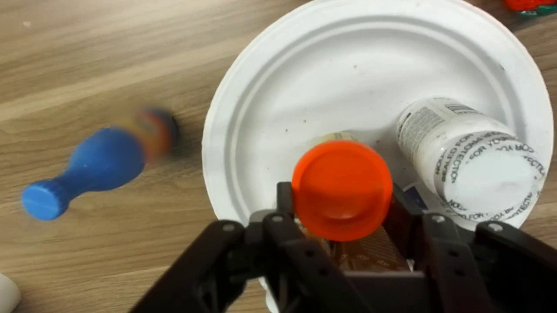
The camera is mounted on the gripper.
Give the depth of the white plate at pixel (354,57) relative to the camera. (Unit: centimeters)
The camera is 20.2 centimeters from the white plate at pixel (354,57).
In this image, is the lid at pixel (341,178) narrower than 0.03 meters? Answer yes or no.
No.
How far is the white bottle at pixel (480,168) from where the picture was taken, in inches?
Close to 5.3 inches.
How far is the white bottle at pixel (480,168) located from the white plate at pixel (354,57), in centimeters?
Approximately 10.3 centimeters.
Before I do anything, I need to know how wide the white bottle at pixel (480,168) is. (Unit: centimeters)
It's about 4.4 centimeters across.
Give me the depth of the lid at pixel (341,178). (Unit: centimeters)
Estimated at 15.3 centimeters.
